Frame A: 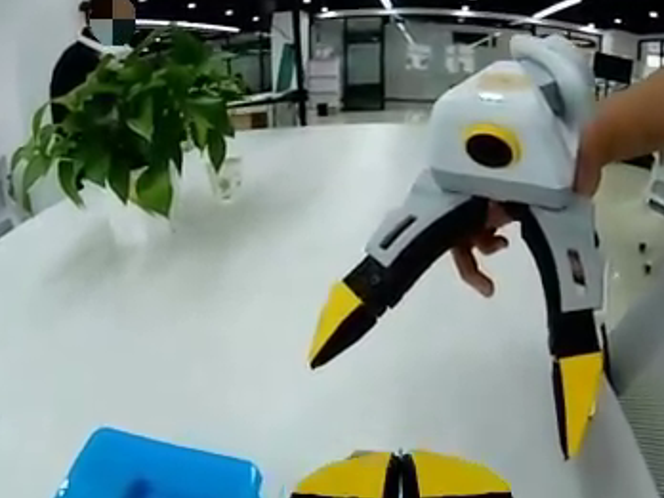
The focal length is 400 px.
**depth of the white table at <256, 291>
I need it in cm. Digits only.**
46.7

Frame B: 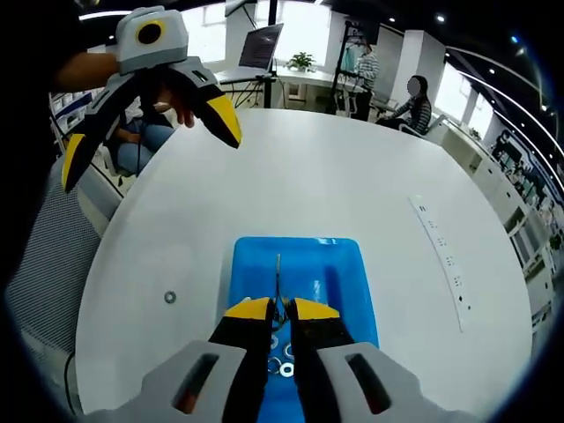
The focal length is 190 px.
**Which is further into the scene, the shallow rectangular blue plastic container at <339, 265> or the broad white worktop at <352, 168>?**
broad white worktop

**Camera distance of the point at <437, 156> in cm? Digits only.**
55.1

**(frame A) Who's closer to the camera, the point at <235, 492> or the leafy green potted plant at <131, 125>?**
point at <235, 492>

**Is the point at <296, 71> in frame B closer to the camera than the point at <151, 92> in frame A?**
No.

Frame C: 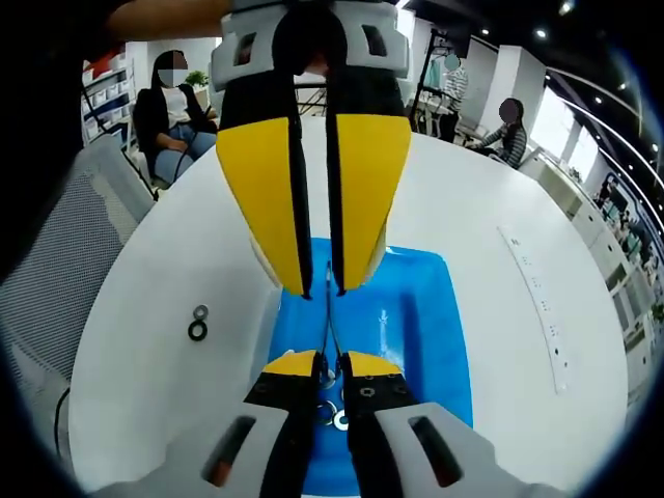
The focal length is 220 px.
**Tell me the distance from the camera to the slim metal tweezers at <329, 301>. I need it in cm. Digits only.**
18.3

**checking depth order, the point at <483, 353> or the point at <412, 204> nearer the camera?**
point at <483, 353>

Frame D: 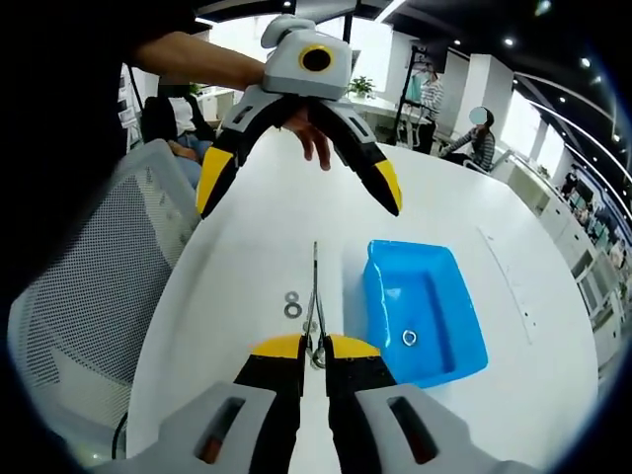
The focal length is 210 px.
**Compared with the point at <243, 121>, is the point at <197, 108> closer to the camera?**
No.

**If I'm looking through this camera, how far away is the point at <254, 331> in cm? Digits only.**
20.1

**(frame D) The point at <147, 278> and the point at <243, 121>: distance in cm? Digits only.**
24.6

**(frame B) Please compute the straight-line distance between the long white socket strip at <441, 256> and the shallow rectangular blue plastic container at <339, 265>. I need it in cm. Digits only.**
21.6

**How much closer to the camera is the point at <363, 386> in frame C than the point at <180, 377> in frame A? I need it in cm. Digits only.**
26.4

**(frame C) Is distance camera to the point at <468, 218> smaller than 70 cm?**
Yes.

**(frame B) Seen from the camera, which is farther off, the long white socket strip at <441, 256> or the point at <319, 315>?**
long white socket strip at <441, 256>

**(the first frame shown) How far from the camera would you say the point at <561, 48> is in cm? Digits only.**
15.5

